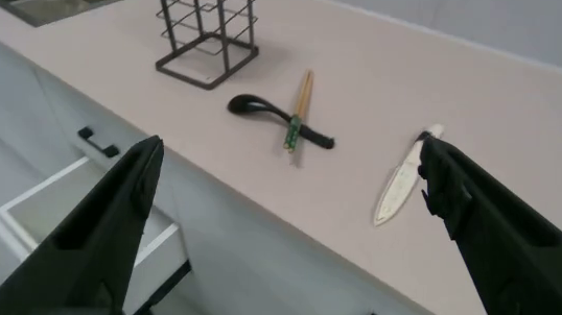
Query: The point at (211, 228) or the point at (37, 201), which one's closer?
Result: the point at (211, 228)
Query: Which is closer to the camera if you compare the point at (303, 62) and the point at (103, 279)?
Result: the point at (103, 279)
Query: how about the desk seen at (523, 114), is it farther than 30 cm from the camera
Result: yep
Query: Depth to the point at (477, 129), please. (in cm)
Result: approximately 51.6 cm
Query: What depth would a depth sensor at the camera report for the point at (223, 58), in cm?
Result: approximately 54.5 cm
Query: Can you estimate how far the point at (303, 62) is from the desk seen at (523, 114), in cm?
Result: approximately 37.6 cm
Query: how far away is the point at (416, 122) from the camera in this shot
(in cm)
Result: approximately 51.7 cm
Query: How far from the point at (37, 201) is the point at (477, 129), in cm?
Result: approximately 86.9 cm
